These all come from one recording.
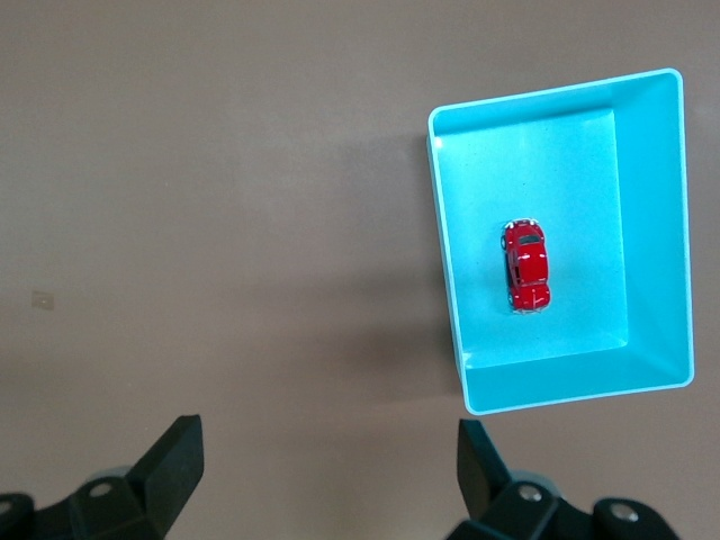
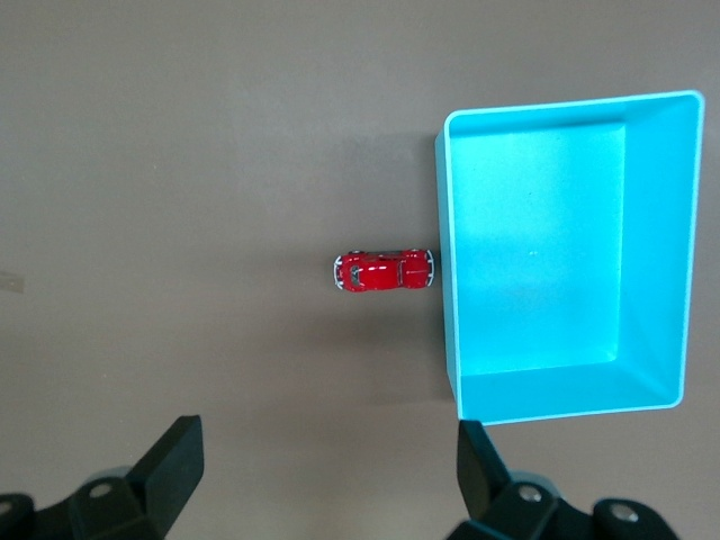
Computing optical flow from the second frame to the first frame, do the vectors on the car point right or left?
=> right
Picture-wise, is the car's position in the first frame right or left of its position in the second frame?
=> right
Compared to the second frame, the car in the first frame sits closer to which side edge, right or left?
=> right
